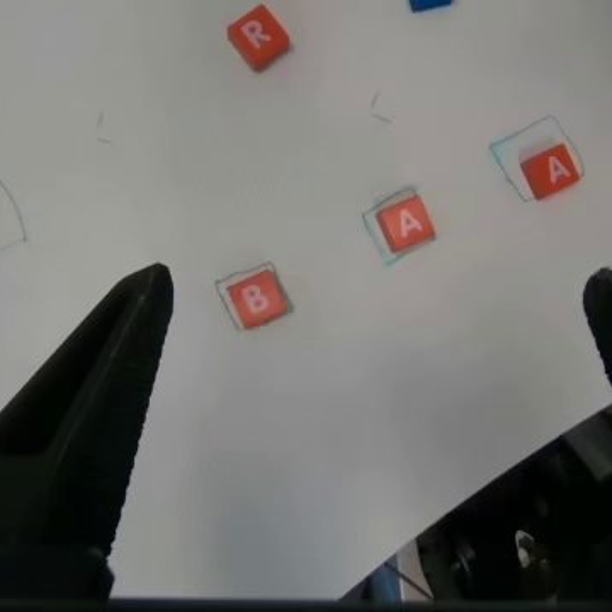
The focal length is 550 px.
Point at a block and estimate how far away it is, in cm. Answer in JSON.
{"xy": [551, 172], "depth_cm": 38.5}
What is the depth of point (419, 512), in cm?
37.5
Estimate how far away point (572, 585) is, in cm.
39.0
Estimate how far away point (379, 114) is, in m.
0.39
